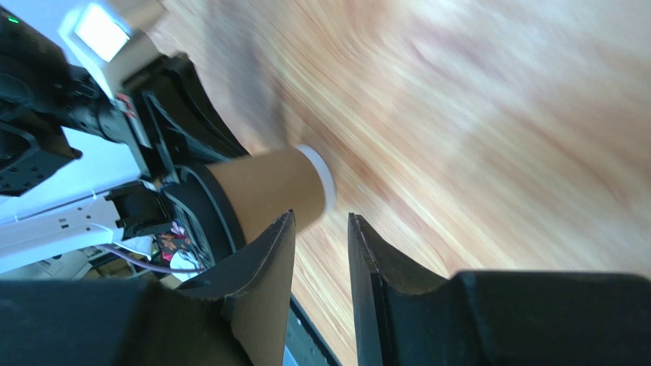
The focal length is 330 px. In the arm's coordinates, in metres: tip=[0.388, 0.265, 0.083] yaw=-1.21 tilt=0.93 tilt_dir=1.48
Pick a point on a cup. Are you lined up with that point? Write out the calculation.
Cup: at (267, 191)
Going straight down, the gripper lands at: (413, 172)
Offset right in the image ≈ -0.078 m
Offset up in the image ≈ -0.028 m
Image right, in the arm's axes = (cos(yaw), sin(yaw)) = (cos(-1.21), sin(-1.21)) = (0.353, -0.936)
Image up, in the arm's axes = (-sin(yaw), cos(yaw)) = (0.936, 0.353)
Move = offset right · image right + offset up · image up = -0.078 · (0.353, -0.936) + (-0.028) · (0.936, 0.353) = (-0.054, 0.063) m
New position = tip + move = (0.388, 0.265) + (-0.054, 0.063) = (0.334, 0.328) m
Length of the move = √((-0.054)² + 0.063²) = 0.083 m
Lined up (within 0.02 m)? 0.083 ≥ 0.02, so no
